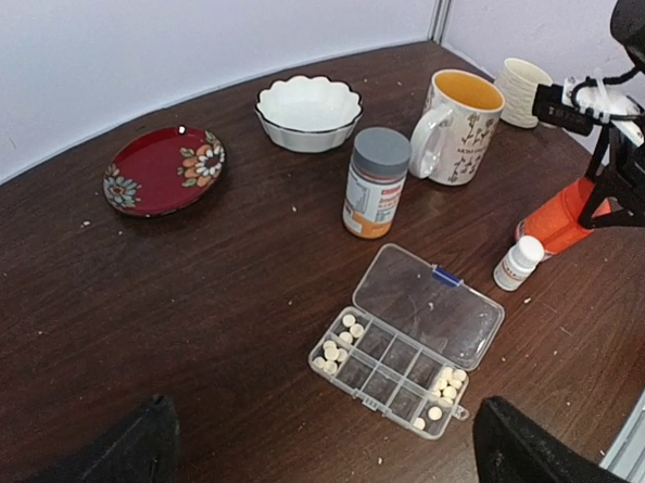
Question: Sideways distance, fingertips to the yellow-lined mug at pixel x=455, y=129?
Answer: 13.7 cm to the right

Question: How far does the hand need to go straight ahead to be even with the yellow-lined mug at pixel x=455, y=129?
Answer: 31.7 cm

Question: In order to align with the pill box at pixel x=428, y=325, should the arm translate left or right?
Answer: Right

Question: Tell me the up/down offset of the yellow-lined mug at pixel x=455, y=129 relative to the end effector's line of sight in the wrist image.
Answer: 3.8 cm up

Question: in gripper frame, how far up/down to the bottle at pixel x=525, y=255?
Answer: 6.0 cm down

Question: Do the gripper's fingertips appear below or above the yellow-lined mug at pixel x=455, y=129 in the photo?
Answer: Below

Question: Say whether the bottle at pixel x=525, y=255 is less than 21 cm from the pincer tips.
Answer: No

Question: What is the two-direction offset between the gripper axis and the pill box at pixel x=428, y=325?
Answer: 9.4 cm to the right / 12.5 cm down

